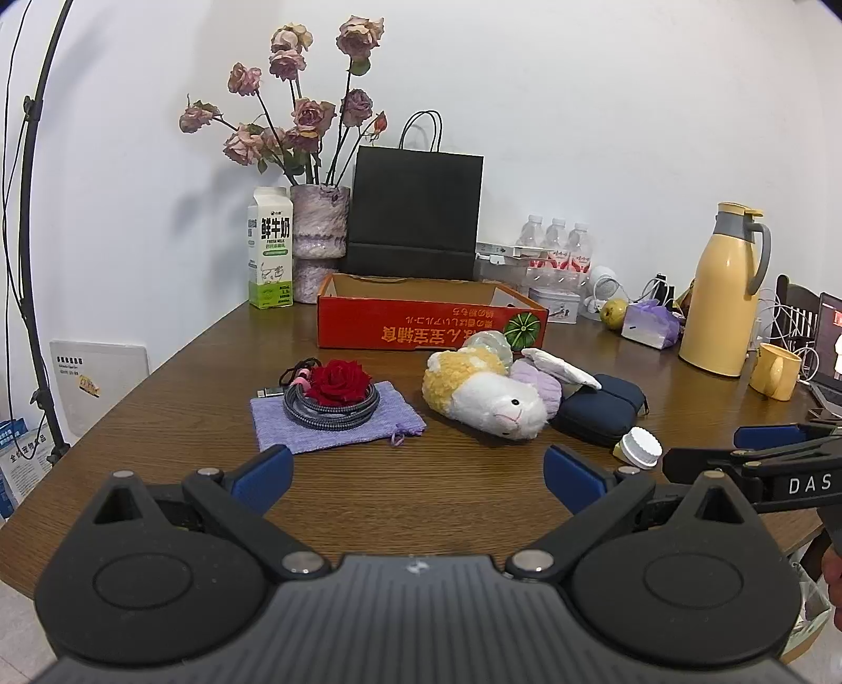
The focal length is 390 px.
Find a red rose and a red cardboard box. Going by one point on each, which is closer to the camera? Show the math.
Red rose: at (340, 383), depth ≈ 34.6 cm
Red cardboard box: at (361, 312), depth ≈ 50.6 cm
Depths: 34.6 < 50.6
Closer: red rose
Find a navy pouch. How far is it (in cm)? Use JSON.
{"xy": [598, 416], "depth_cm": 33.0}
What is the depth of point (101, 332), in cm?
83.0
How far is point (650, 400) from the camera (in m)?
0.439
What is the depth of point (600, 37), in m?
0.707
